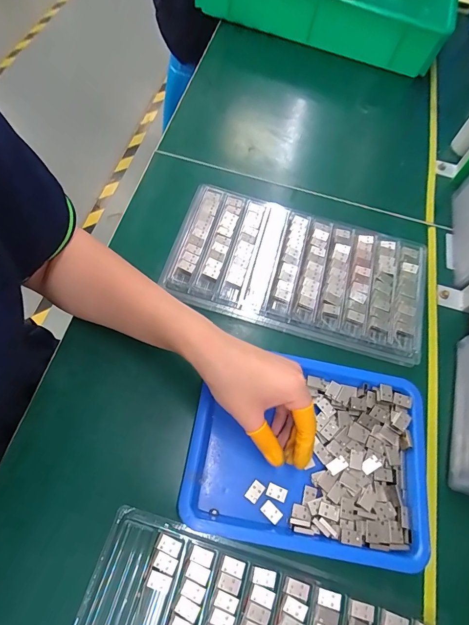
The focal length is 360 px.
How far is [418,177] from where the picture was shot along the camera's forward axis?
0.601 metres

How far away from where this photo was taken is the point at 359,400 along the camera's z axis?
0.353m

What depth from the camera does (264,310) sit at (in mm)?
400

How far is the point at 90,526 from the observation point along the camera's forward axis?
1.004 ft

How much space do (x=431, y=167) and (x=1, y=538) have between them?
723mm

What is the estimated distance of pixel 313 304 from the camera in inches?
16.09

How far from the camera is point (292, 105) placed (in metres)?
0.629

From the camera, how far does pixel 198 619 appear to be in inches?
9.91

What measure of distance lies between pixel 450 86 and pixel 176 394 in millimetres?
858

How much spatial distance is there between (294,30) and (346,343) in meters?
0.610

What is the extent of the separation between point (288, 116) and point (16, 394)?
0.583 m

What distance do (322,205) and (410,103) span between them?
0.966 feet

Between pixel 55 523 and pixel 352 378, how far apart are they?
0.316 m

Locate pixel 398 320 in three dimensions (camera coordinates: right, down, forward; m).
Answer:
(0.182, 0.013, 0.411)

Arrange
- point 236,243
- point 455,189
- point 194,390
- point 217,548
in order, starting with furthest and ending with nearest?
1. point 455,189
2. point 236,243
3. point 194,390
4. point 217,548

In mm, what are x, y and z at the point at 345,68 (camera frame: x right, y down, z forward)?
(204, -446, 744)

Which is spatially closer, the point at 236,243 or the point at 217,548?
the point at 217,548

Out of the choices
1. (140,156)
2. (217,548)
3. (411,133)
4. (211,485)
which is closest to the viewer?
(217,548)

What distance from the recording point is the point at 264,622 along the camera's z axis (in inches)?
10.12

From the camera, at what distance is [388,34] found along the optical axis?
26.24 inches

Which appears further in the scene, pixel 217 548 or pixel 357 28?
pixel 357 28

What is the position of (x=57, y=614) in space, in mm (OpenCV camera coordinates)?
(-148, 254, 261)

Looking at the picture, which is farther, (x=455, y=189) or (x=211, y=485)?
(x=455, y=189)
